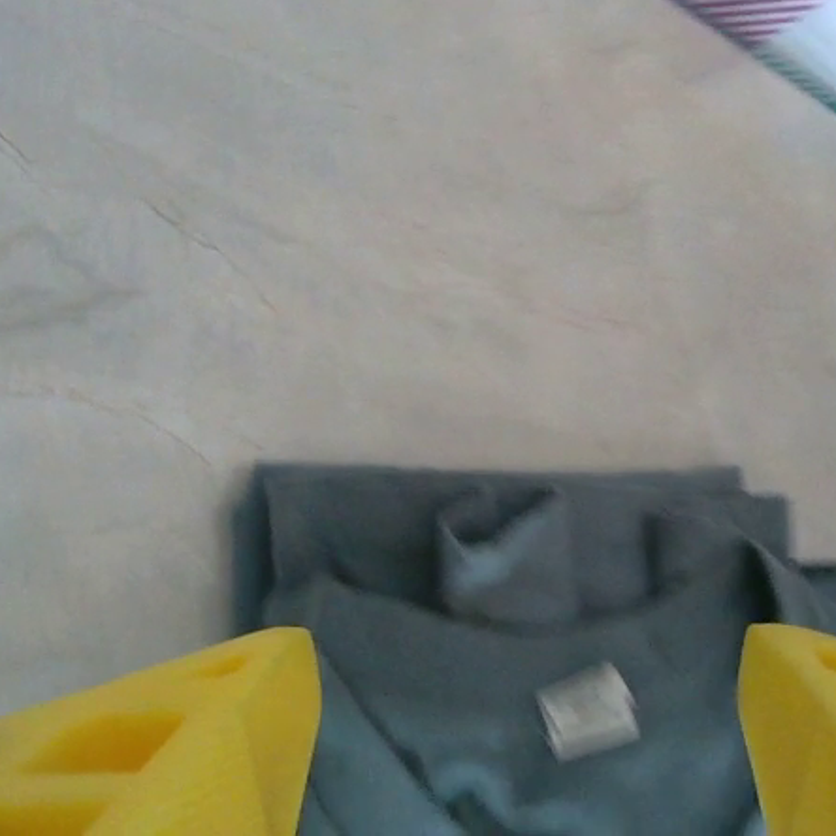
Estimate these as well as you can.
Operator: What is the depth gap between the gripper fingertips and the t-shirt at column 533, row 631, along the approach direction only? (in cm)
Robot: Around 9.9 cm.
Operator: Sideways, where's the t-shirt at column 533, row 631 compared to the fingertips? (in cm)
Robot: 0.3 cm to the right.
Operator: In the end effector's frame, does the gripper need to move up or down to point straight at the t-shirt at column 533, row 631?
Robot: Down.
